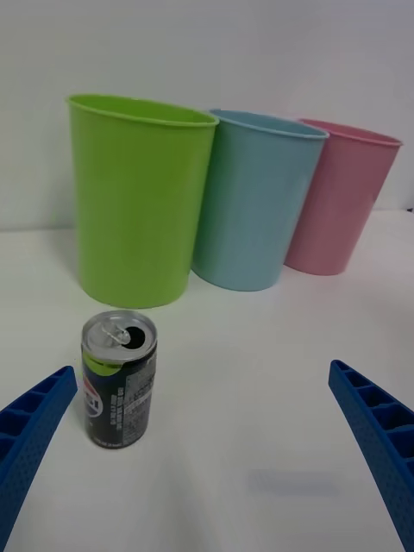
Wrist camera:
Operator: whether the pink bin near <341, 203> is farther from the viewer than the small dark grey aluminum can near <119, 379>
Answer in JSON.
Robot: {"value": true}
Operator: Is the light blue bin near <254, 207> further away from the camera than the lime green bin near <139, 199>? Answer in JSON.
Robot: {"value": true}
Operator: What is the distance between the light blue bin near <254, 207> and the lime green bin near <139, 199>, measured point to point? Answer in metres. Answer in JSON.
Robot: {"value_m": 0.149}
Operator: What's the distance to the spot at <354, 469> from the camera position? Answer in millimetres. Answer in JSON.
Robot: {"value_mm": 280}
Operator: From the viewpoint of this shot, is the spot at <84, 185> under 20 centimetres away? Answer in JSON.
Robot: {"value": false}
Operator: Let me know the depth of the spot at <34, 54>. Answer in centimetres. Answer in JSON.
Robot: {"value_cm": 43.8}
